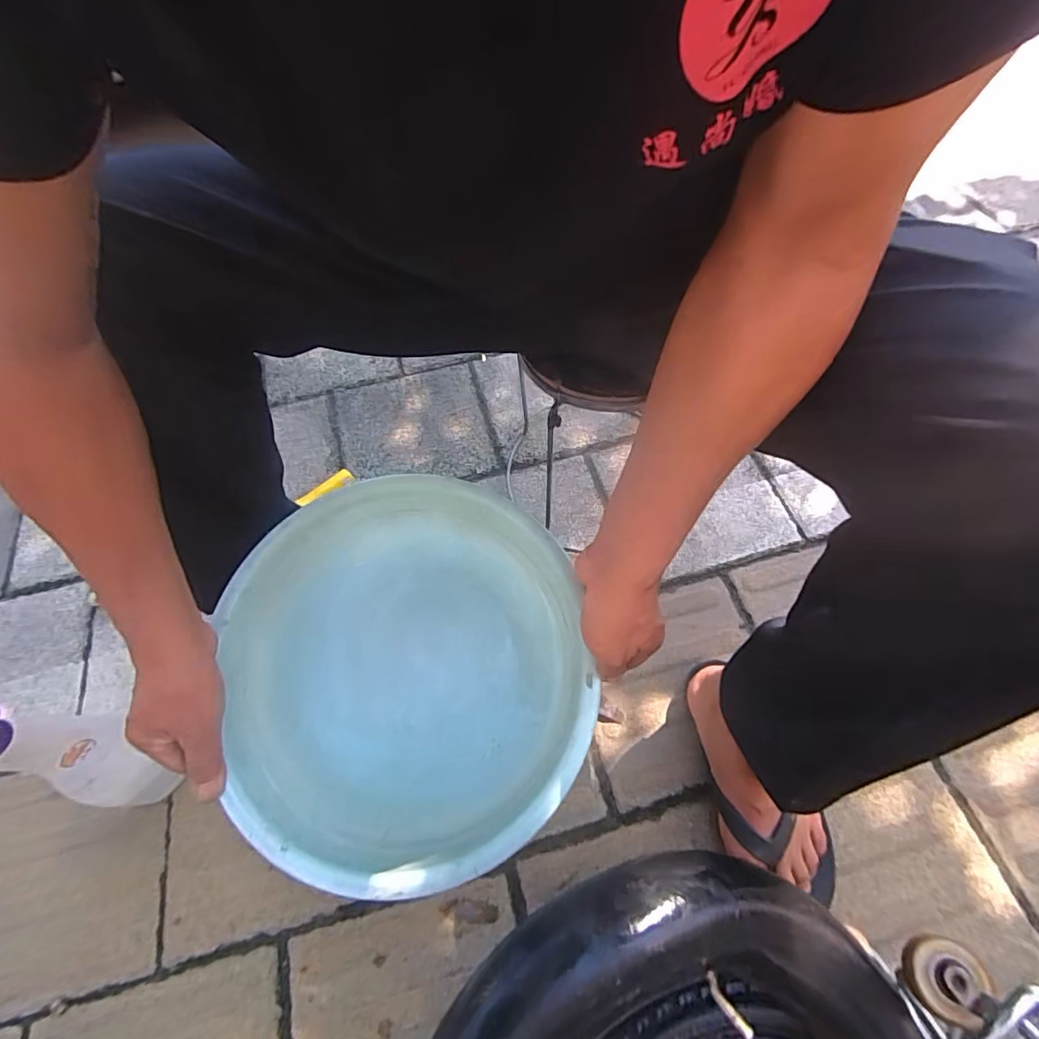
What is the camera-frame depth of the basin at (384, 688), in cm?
52.3
